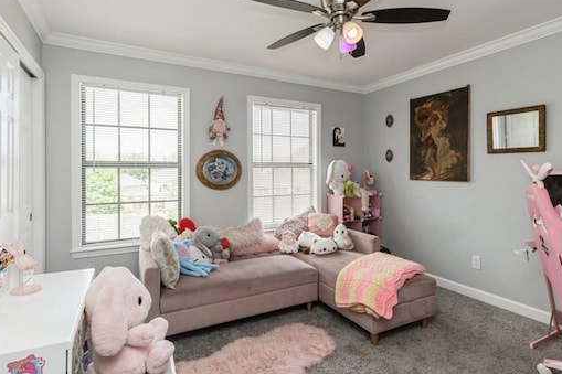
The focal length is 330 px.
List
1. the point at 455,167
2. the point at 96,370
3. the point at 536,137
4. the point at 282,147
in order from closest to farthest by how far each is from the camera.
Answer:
the point at 96,370
the point at 536,137
the point at 455,167
the point at 282,147

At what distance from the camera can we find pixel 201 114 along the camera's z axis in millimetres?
3591

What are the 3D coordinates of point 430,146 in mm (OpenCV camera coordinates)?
(1719, -474, 3697)

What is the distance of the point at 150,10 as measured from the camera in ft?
8.01

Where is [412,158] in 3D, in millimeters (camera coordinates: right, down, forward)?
(1603, -354, 3922)

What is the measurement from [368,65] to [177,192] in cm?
256

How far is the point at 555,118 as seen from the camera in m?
2.65

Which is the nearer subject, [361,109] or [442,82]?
[442,82]

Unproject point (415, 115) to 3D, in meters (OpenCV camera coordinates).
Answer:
(1.62, -0.86, 3.83)

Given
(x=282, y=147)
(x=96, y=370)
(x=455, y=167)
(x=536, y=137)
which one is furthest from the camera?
(x=282, y=147)

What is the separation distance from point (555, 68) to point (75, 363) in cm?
379

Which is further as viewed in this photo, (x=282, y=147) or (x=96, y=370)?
(x=282, y=147)

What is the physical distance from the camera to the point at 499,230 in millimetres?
3106

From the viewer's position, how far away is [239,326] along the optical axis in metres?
2.89

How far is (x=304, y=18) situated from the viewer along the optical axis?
2.54 metres

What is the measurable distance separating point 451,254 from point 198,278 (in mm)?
2680

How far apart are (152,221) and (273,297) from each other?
1.35m

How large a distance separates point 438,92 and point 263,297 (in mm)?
2878

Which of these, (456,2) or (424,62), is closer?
(456,2)

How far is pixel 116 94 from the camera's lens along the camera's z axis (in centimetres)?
325

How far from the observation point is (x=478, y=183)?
3.26 metres

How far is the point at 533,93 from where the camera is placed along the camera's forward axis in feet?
9.13

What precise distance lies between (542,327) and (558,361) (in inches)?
30.6
